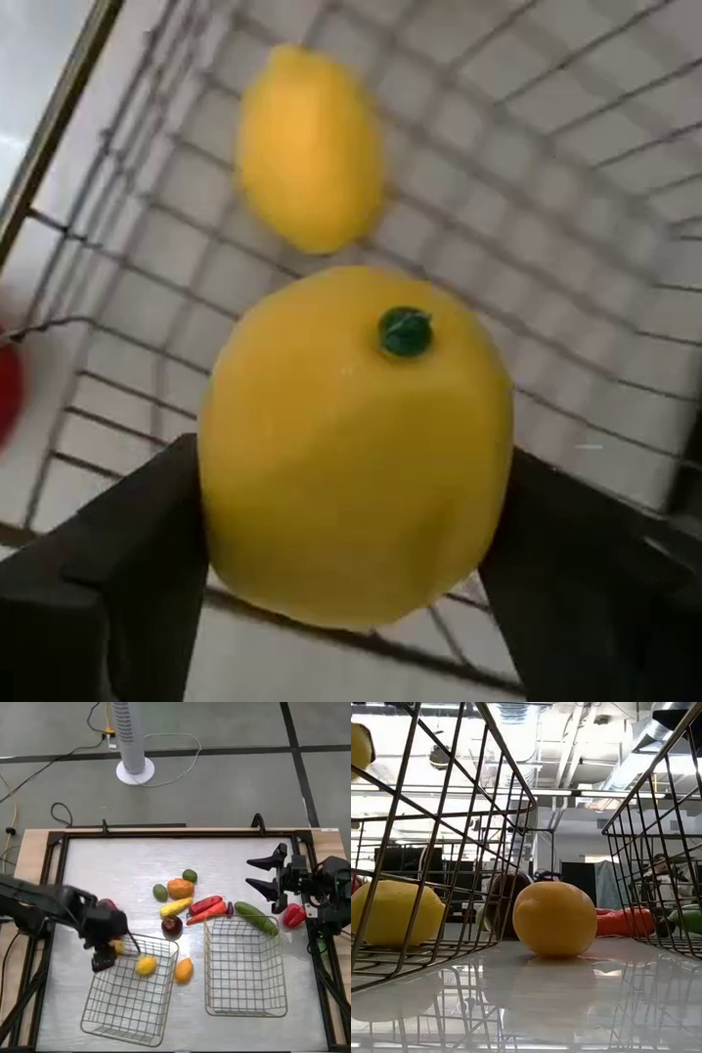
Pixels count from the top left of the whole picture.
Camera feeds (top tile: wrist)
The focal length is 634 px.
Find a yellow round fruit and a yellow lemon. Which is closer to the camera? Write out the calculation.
Yellow round fruit: at (353, 447), depth ≈ 7.6 cm
Yellow lemon: at (311, 149), depth ≈ 19.8 cm
Comparison: 7.6 < 19.8
Closer to the camera: yellow round fruit
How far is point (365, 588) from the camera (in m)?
0.08
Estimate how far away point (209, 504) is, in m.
0.09
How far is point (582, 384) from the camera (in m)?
0.30
